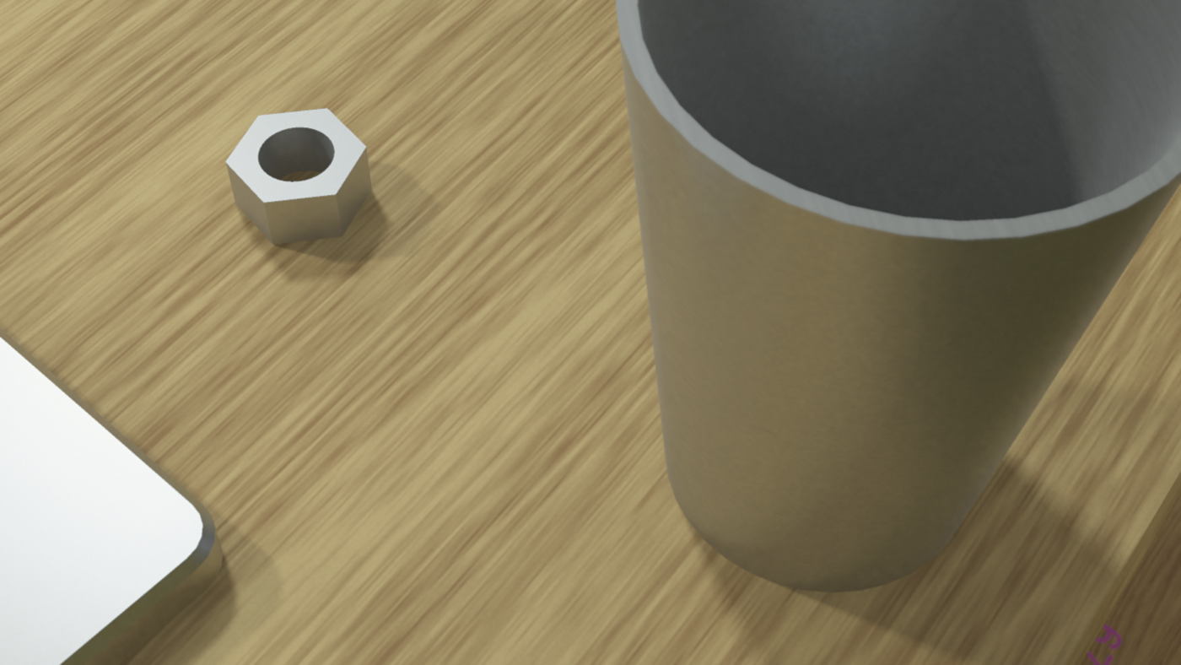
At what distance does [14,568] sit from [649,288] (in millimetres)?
122

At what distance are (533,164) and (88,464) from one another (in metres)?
0.12

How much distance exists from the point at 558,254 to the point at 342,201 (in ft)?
0.15

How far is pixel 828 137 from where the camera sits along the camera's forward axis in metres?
0.29

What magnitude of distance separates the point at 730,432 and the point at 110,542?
11.2 centimetres

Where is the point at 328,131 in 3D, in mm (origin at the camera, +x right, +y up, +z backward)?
(-56, 43, -345)

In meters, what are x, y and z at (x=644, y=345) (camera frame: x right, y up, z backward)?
(0.011, -0.003, -0.327)

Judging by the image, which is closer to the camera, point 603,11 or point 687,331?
point 687,331

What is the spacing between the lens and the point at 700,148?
0.675 feet

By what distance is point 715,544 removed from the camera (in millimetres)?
296

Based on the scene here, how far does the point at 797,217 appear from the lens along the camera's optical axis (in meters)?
0.20

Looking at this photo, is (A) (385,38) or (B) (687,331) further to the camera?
(A) (385,38)

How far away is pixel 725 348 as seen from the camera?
238 mm

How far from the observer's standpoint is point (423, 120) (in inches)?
14.42

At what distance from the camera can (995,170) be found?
27.9cm

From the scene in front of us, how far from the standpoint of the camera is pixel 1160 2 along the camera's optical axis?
0.23 metres

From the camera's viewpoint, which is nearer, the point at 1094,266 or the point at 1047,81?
the point at 1094,266
